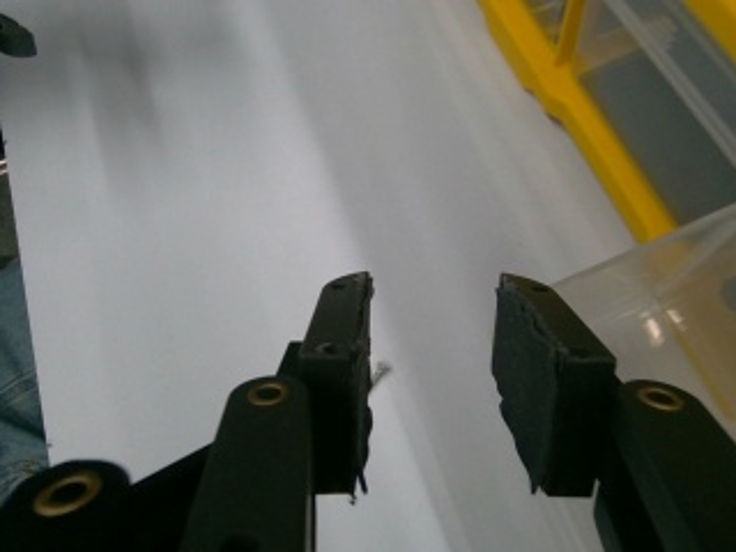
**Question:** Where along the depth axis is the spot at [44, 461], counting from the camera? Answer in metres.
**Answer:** 0.340

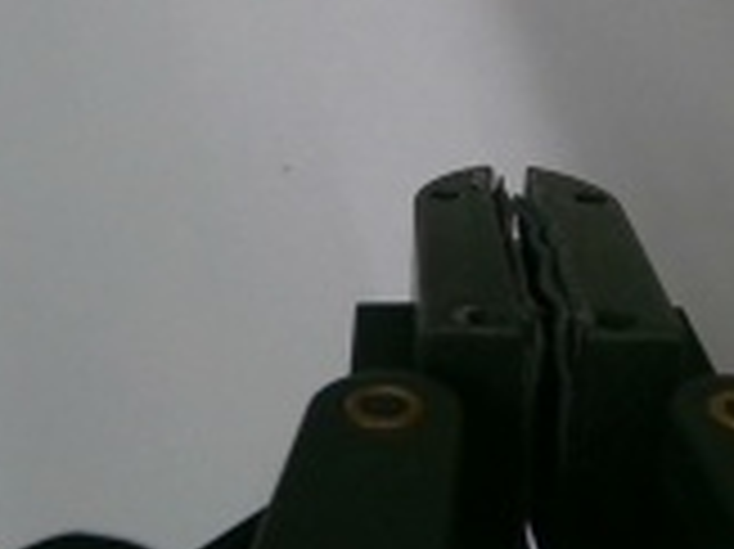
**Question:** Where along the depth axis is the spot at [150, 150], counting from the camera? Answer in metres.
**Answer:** 0.200

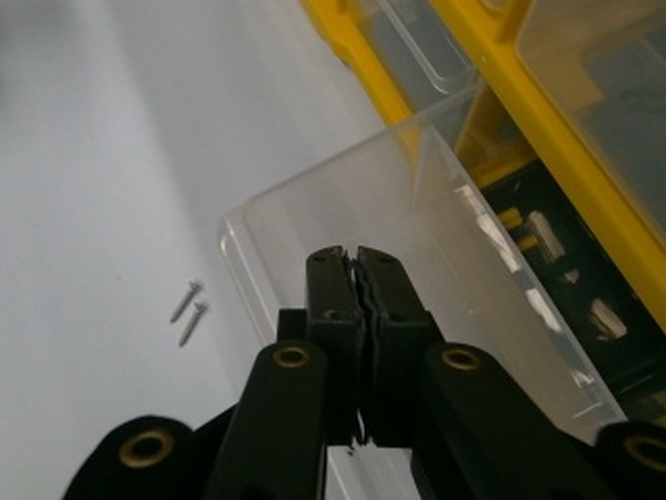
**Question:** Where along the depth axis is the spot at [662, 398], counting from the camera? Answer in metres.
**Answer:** 0.203

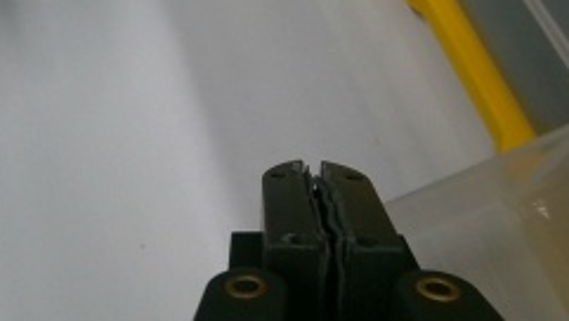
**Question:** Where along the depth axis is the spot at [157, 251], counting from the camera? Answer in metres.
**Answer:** 0.250

